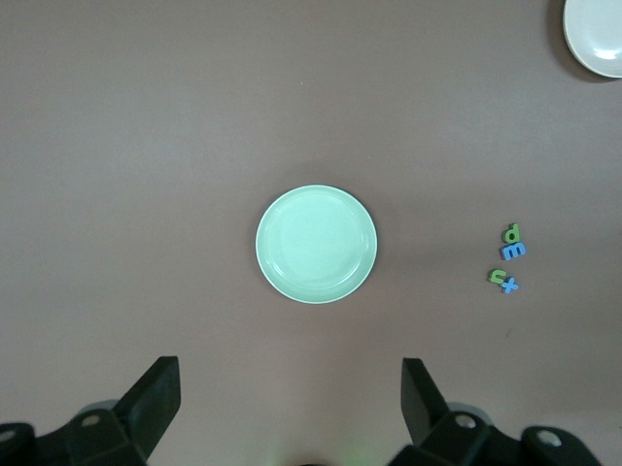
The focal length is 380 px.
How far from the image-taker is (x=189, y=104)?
1.984 ft

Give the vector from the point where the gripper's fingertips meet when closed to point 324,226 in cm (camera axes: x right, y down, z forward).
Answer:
(2.7, -8.0, 47.4)

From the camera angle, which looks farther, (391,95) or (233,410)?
(233,410)

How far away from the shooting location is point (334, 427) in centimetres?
71.2

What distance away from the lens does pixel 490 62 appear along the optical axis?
601 millimetres

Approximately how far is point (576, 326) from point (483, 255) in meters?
0.23

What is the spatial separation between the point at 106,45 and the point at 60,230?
1.029 feet

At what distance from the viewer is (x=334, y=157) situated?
0.62 m

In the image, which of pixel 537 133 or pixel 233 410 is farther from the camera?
pixel 233 410

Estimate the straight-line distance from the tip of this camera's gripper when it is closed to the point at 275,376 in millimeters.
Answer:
565

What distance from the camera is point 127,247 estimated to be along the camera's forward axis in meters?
0.64

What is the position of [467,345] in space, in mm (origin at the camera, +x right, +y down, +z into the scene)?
(282, 198, 687)

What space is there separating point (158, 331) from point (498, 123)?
685 mm

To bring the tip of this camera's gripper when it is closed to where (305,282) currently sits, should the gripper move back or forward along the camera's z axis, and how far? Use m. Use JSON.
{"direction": "forward", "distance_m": 0.489}

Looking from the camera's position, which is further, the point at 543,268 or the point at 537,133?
the point at 543,268

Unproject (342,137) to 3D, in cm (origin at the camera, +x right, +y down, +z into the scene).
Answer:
(4.7, -16.4, 61.8)

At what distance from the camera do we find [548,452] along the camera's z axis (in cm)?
9.0

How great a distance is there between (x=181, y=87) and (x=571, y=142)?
2.134 ft

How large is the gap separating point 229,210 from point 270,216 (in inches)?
2.86

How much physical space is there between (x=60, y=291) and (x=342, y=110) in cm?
57.9

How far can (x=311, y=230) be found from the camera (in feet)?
2.10

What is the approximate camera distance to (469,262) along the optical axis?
660 millimetres

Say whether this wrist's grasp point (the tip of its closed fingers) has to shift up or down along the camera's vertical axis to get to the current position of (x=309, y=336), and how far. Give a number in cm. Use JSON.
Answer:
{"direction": "down", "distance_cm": 11.7}

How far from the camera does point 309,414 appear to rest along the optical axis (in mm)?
707

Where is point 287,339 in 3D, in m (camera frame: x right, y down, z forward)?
(-0.049, 0.184, 0.679)
